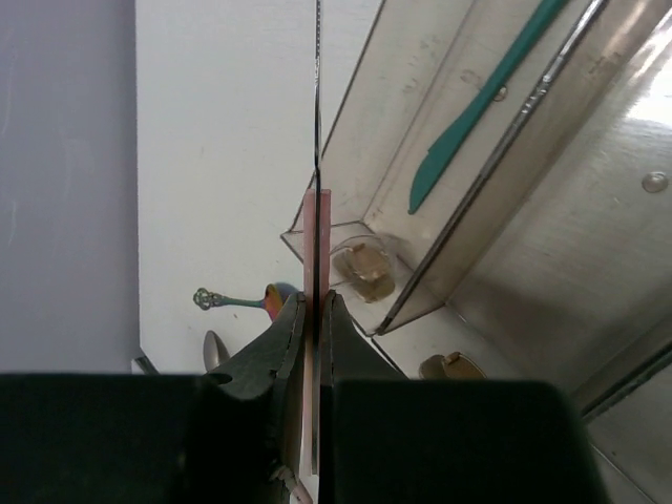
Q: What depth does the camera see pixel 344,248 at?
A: approx. 23.7 centimeters
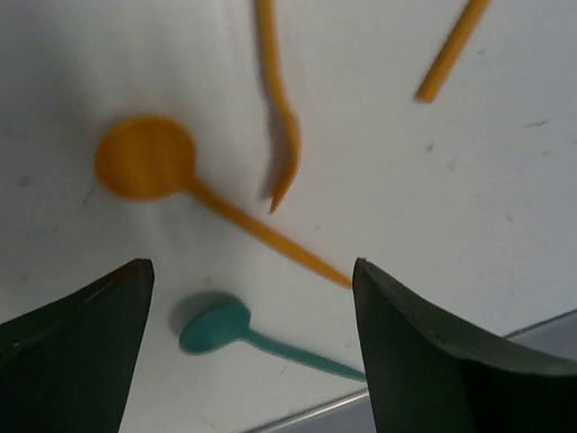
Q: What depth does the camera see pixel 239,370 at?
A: approx. 28.5 centimeters
